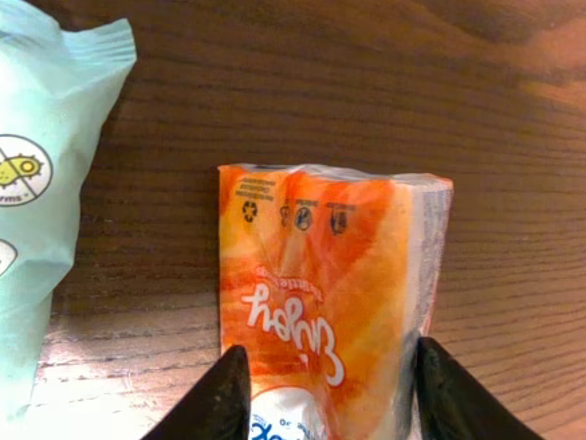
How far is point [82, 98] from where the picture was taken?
8.4 cm

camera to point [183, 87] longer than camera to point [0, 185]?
Yep

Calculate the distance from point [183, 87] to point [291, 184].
3.8 cm

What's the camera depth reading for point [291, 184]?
9.5 cm

